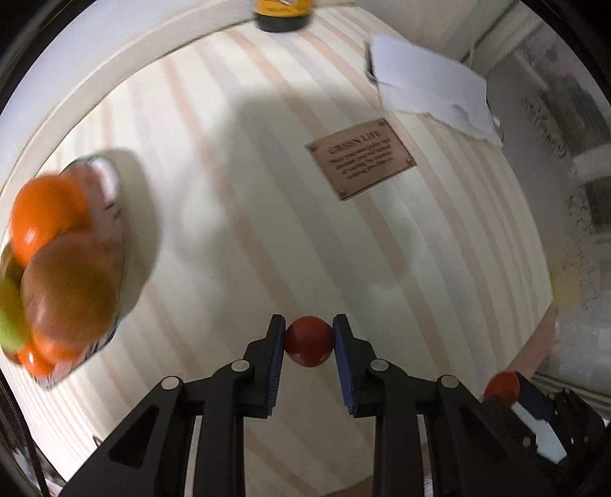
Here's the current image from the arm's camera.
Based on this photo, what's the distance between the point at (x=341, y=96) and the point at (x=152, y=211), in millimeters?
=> Estimated: 172 mm.
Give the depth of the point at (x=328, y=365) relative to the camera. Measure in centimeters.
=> Depth: 14.7 cm.
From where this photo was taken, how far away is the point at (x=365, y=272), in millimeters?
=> Its depth is about 152 mm.
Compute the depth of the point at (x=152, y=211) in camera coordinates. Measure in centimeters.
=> 13.9 cm from the camera.
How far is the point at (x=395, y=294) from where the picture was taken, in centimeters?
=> 15.4 cm, roughly.
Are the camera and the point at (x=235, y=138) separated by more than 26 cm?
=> No
